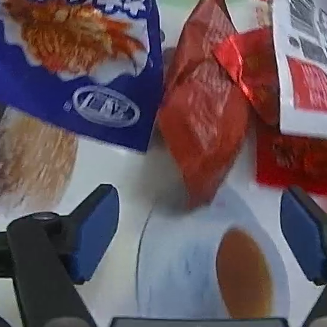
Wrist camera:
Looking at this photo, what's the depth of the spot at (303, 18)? About 23.8 cm from the camera.
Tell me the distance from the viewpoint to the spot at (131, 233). 19.0 cm.
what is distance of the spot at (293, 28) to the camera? Around 22.8 cm.
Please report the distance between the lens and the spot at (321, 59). That's 22.5 cm.
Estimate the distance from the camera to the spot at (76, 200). The camera is 19.3 cm from the spot at (76, 200).
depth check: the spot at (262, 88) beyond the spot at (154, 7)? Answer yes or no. Yes.
